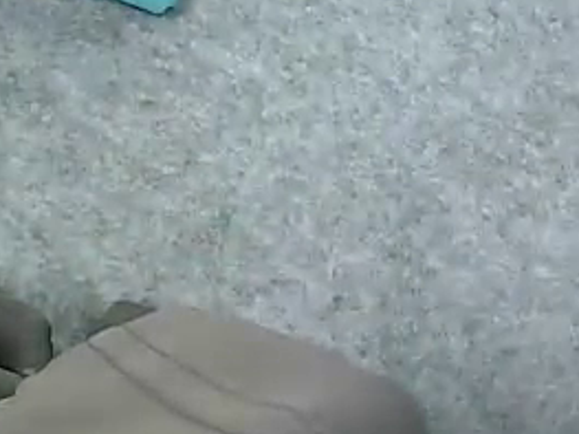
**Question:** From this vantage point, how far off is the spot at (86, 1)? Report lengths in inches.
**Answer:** About 16.7 inches.

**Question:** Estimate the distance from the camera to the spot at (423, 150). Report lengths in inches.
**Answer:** Around 16.4 inches.

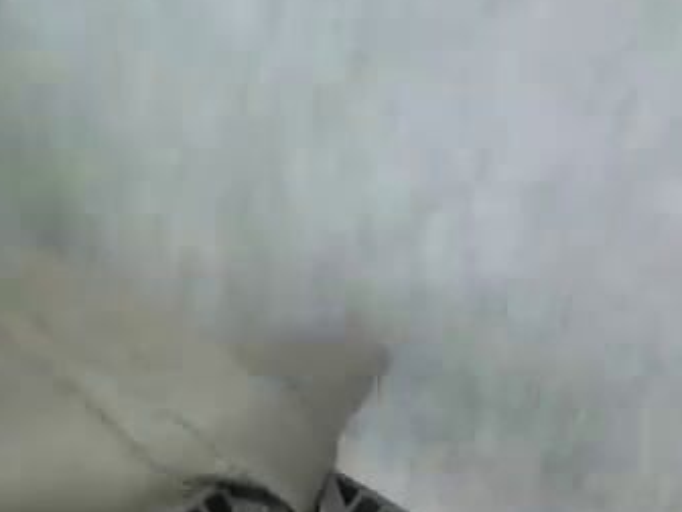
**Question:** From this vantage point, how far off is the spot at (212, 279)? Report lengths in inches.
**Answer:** About 14.5 inches.

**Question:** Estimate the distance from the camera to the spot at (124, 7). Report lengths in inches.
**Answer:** Around 15.8 inches.

